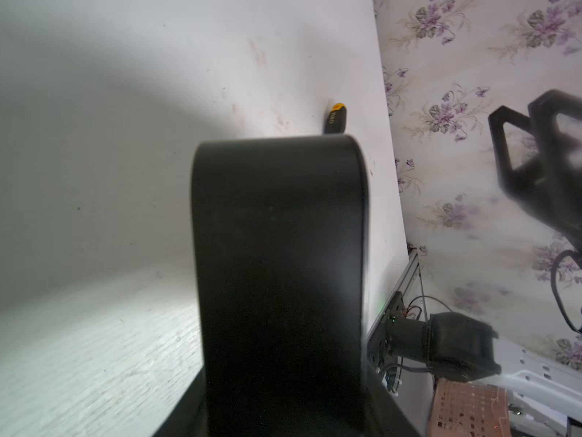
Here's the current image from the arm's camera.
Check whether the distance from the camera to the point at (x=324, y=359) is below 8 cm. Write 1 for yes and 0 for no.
1
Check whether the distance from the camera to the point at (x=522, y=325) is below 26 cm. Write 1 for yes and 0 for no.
0
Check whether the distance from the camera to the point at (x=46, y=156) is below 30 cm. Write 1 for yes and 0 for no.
1
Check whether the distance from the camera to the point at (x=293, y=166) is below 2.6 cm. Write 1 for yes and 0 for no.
0
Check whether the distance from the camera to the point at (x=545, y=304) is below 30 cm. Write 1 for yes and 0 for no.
0
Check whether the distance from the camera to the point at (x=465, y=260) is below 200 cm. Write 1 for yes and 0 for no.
1
